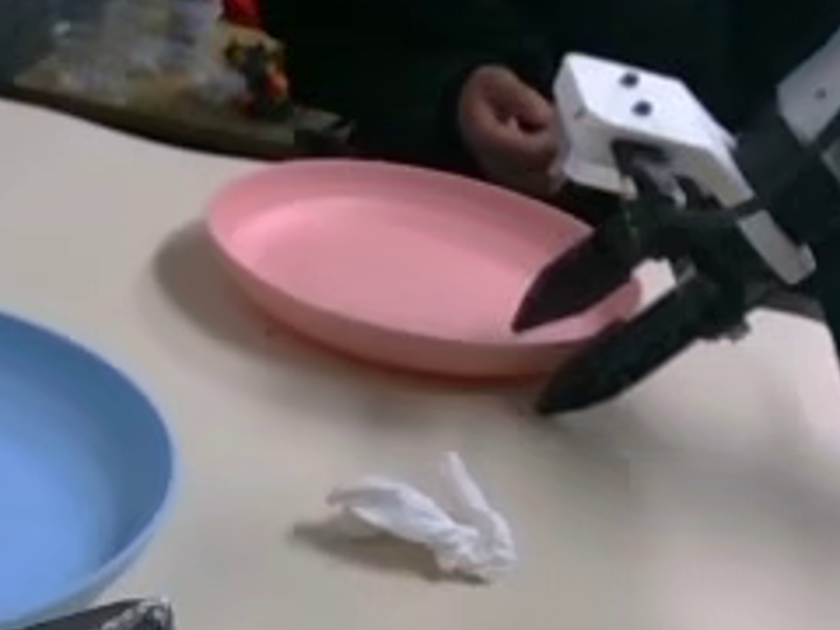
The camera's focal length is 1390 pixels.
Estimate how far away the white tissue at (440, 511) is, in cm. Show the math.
True size ~ 5.1 cm
Endpoints: (363, 480), (512, 540)
Size in the image = sqrt((512 - 363)**2 + (540 - 480)**2) = 161 px
Distance from the camera = focal length * true size / size in the image = 1390 * 5.1 / 161 = 44.0 cm
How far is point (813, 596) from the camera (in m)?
0.468
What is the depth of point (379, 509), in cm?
42.7
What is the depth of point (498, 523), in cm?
44.0
